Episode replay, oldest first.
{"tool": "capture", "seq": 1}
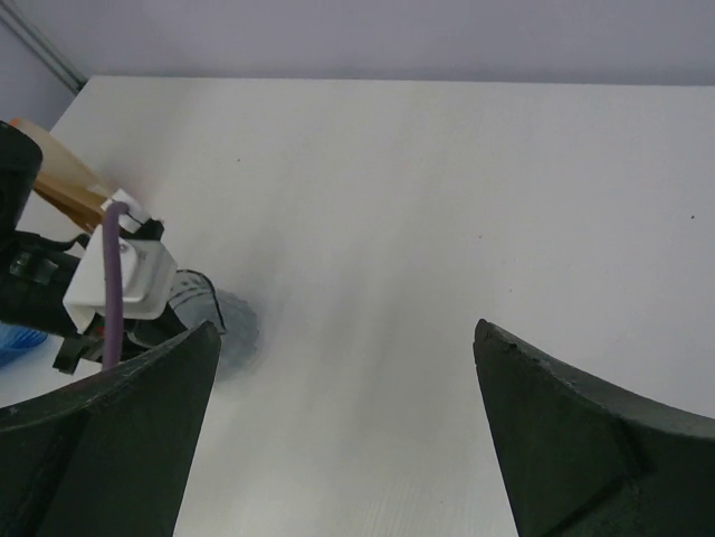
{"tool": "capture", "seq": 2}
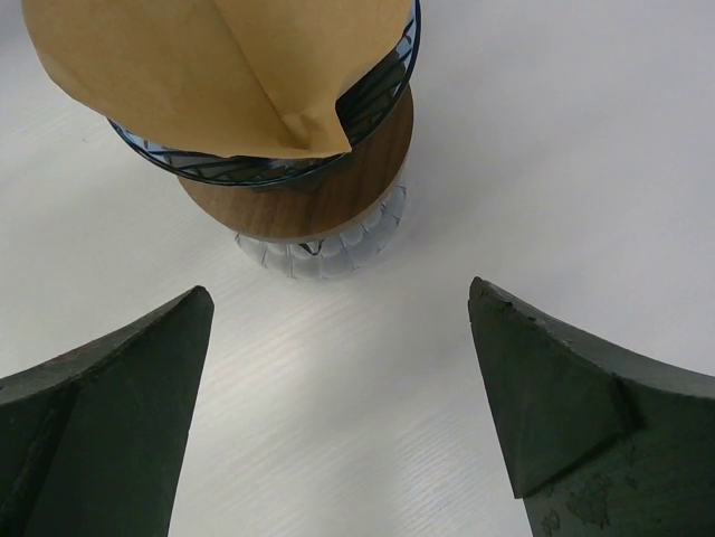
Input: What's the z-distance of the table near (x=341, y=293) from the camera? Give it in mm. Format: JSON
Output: {"answer_mm": 269}
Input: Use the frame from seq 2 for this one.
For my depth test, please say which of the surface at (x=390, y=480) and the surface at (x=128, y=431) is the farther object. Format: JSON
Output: {"answer": "surface at (x=390, y=480)"}
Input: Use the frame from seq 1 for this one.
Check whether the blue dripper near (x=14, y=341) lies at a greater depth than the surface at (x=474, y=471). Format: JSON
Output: {"answer": true}
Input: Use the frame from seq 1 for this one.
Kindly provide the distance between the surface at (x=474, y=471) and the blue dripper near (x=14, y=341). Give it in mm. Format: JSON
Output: {"answer_mm": 554}
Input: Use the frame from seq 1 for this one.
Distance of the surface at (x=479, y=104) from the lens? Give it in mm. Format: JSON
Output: {"answer_mm": 543}
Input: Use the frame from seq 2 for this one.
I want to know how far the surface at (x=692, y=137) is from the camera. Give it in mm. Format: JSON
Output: {"answer_mm": 282}
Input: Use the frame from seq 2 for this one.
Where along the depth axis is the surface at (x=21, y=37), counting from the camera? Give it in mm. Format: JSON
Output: {"answer_mm": 331}
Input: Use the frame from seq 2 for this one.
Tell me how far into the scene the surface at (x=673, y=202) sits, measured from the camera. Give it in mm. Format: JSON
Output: {"answer_mm": 273}
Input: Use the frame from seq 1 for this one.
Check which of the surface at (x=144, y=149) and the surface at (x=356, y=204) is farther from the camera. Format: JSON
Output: {"answer": "surface at (x=144, y=149)"}
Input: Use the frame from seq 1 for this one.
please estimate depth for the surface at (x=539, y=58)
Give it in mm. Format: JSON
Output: {"answer_mm": 528}
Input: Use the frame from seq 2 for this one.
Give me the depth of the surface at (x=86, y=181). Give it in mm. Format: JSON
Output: {"answer_mm": 298}
